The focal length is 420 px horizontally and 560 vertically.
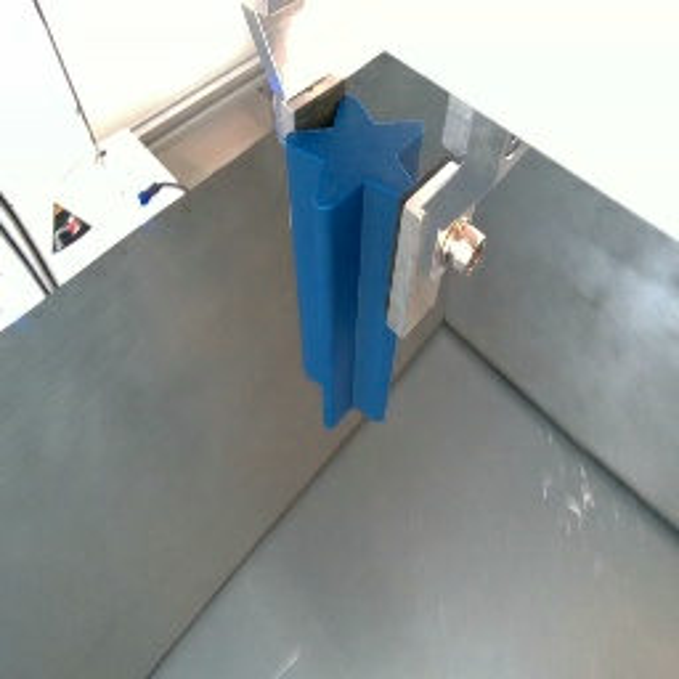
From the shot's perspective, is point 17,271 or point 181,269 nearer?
point 181,269

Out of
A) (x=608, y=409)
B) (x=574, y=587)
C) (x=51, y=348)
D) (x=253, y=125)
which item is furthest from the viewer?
(x=253, y=125)

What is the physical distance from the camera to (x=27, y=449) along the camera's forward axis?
0.863 feet

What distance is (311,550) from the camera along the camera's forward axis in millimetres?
349

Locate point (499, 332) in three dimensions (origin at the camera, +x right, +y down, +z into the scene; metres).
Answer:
(0.169, -0.007, 0.415)

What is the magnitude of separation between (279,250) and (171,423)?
133 mm

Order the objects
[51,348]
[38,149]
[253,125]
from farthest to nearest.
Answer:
1. [253,125]
2. [38,149]
3. [51,348]

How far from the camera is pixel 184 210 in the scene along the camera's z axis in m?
0.308

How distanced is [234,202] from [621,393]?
1.143 feet

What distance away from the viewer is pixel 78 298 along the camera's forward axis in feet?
0.900

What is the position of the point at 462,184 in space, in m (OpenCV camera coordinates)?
(0.033, -0.030, 0.104)

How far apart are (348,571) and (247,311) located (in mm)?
180

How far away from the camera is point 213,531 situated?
1.072ft

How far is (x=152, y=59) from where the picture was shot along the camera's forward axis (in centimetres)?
67.0

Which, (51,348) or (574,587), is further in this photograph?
(574,587)

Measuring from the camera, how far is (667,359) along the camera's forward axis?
333 mm

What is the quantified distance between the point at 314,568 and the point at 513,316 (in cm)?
25.8

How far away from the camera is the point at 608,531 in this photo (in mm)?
348

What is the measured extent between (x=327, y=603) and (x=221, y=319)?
7.44 inches

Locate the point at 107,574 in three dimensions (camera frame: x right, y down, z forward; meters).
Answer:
(-0.157, 0.122, 0.289)

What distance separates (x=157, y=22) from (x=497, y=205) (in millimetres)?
585

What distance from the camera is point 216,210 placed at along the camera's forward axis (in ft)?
1.049

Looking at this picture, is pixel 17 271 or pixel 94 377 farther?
pixel 17 271
